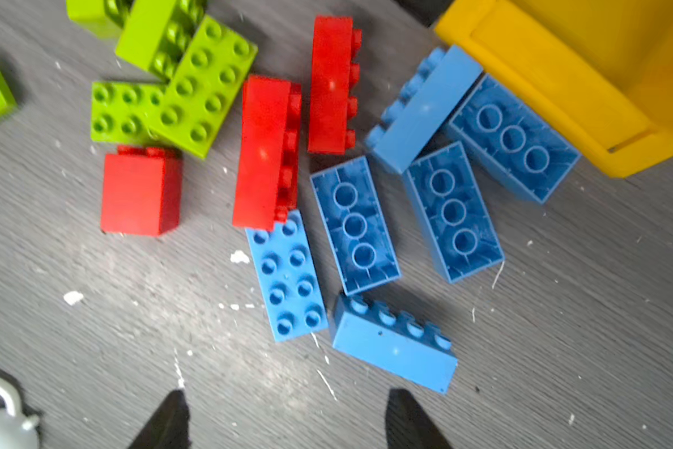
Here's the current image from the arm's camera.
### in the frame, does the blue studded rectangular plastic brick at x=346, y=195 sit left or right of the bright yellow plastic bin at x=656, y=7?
Left.

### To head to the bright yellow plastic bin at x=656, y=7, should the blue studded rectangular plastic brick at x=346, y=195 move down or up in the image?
Up.

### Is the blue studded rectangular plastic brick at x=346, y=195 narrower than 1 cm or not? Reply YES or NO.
NO.

